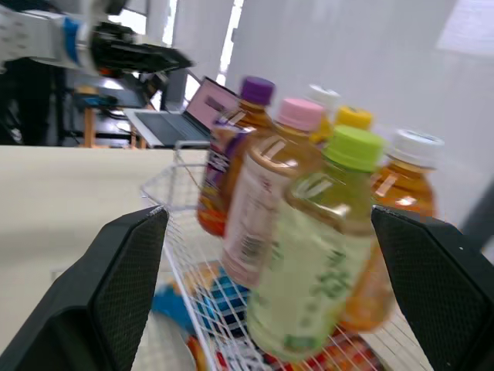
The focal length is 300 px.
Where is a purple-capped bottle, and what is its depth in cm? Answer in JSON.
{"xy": [234, 129], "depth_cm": 27.2}
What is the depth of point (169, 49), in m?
0.361
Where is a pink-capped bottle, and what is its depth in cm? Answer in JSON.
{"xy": [282, 154], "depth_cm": 21.6}
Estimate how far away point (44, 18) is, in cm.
34.2
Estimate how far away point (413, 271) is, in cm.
7.9
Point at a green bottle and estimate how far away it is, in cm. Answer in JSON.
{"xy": [325, 236], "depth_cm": 16.4}
